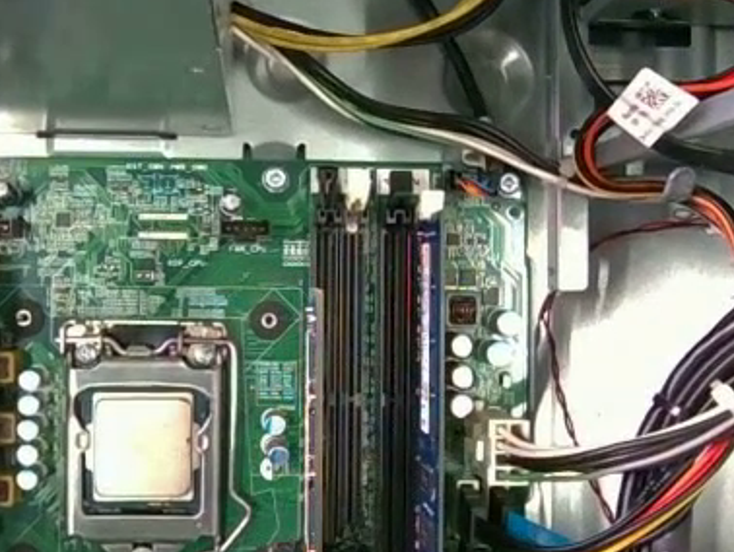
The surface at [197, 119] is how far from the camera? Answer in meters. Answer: It's roughly 0.221 m from the lens.
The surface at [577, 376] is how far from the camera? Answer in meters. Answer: It's roughly 0.265 m from the lens.
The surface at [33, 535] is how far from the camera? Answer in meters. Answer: It's roughly 0.225 m from the lens.
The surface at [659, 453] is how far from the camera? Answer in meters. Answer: It's roughly 0.199 m from the lens.
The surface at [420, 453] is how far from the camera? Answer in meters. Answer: It's roughly 0.226 m from the lens.
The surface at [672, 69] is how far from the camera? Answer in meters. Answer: It's roughly 0.262 m from the lens.
